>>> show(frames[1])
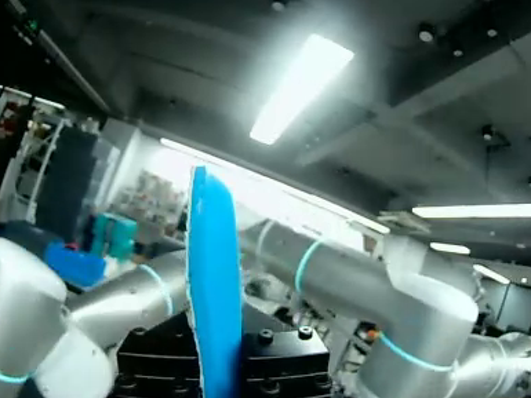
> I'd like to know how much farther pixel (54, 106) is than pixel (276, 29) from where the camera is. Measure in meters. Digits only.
1.37
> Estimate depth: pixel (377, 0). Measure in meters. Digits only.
1.70
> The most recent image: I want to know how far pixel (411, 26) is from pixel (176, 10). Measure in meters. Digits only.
2.32
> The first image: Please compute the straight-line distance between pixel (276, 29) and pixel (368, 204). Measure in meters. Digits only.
3.83
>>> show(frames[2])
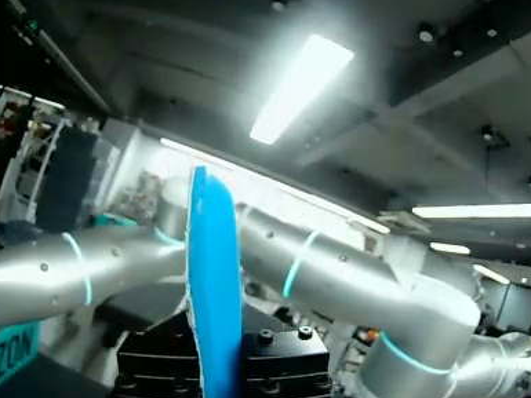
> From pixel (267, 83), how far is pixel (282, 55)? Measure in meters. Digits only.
0.59
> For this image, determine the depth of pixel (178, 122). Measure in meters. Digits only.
5.00
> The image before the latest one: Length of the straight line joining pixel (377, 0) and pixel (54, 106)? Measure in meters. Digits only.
4.92
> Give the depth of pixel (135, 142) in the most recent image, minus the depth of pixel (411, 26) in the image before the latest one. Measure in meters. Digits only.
3.17
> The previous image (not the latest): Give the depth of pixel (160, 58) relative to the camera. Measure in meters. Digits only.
3.55
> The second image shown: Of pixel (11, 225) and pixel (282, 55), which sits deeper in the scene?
pixel (282, 55)
